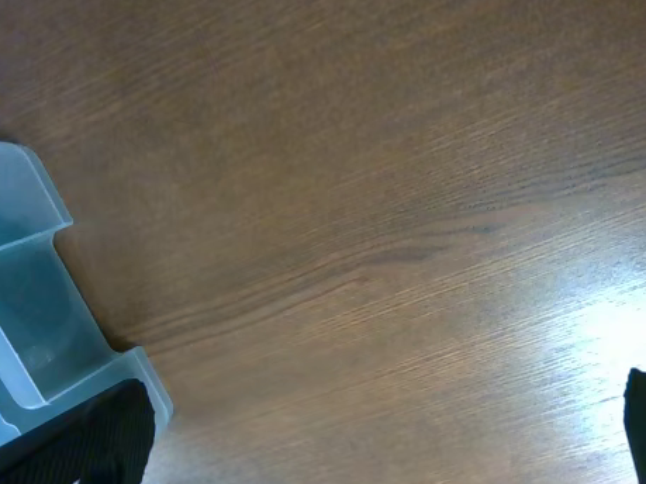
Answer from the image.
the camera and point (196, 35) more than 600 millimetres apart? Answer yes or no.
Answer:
no
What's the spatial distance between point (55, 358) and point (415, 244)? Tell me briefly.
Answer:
Going straight from point (55, 358) to point (415, 244) covers 246 millimetres.
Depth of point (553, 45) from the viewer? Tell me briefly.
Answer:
Point (553, 45) appears at a camera distance of 272 millimetres.
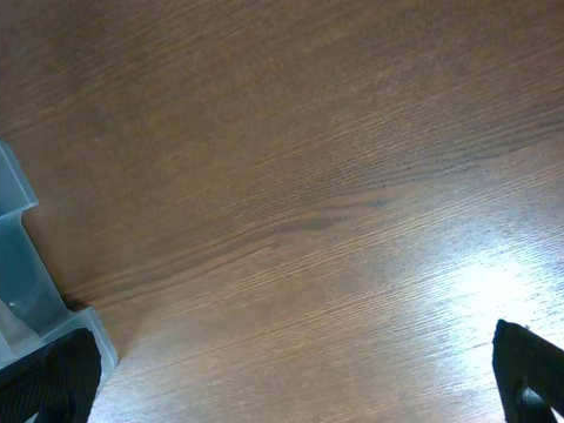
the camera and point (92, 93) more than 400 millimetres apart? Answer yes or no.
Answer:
no
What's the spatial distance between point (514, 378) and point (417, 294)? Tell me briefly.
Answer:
Going straight from point (514, 378) to point (417, 294) covers 252 millimetres.
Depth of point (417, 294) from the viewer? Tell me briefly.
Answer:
Point (417, 294) appears at a camera distance of 327 millimetres.
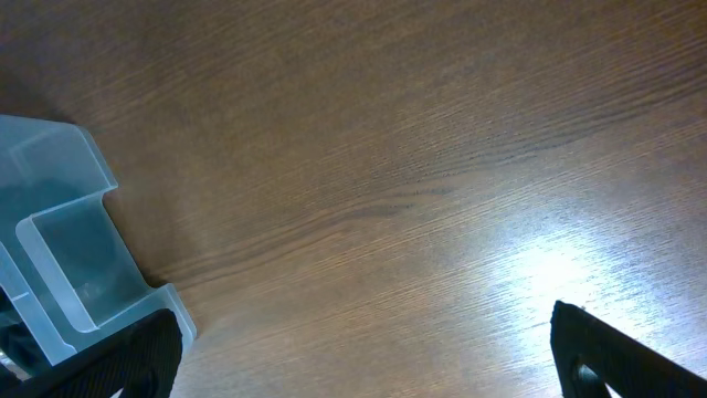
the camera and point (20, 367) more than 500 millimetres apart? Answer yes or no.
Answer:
no
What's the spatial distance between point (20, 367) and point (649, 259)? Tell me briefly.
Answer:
Going straight from point (20, 367) to point (649, 259) covers 566 millimetres.
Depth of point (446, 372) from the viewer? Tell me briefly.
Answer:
Point (446, 372) appears at a camera distance of 346 millimetres.
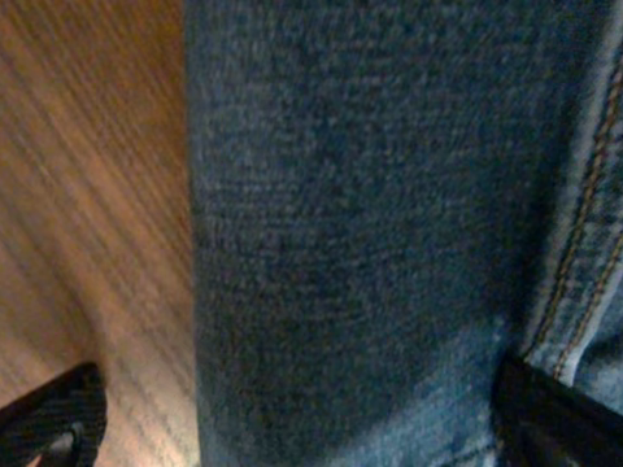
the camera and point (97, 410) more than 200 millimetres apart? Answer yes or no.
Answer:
no
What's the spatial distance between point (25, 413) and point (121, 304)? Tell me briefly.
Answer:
Going straight from point (25, 413) to point (121, 304) covers 31 millimetres.
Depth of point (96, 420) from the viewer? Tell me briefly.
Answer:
Point (96, 420) appears at a camera distance of 91 millimetres.
